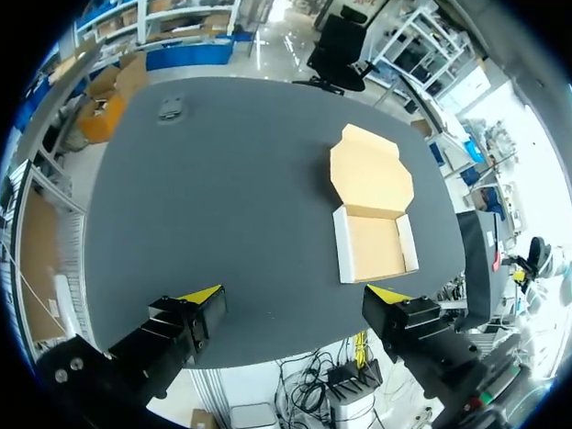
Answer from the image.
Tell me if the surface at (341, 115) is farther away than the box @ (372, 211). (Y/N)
Y
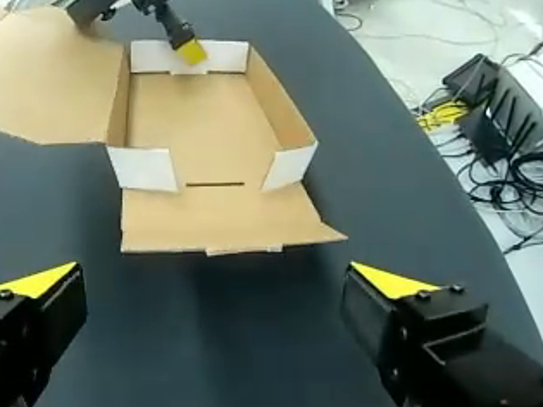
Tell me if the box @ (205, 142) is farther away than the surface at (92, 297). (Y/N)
N
